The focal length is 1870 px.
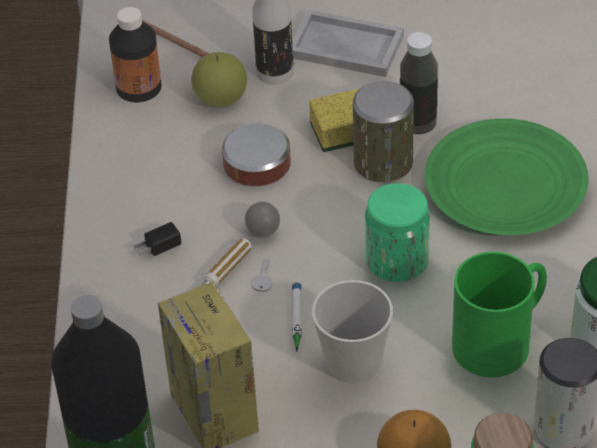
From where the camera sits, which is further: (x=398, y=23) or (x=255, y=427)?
(x=398, y=23)

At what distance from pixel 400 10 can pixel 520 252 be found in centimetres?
46.2

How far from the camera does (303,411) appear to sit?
81.72 inches

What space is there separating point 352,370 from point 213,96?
0.473 metres

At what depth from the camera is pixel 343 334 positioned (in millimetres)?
2129

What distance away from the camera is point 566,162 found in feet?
7.563

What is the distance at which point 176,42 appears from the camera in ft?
8.184

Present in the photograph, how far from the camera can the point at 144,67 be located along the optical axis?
2386 mm

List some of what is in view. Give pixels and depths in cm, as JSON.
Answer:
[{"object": "tray", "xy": [346, 43], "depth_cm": 248.5}, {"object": "bottle", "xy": [134, 57], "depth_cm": 236.9}]

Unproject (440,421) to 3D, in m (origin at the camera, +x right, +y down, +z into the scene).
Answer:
(0.152, 0.210, 1.990)

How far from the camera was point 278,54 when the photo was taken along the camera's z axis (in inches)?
94.58

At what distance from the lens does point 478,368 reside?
2091 millimetres

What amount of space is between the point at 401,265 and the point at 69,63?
1793 millimetres

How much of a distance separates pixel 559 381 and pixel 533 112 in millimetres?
543

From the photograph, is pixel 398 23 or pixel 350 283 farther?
pixel 398 23

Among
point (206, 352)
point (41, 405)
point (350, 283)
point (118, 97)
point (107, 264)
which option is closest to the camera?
point (206, 352)

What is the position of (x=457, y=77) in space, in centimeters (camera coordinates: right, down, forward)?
(20.8, -19.1, 243.6)

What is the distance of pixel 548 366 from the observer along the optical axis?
6.403 ft
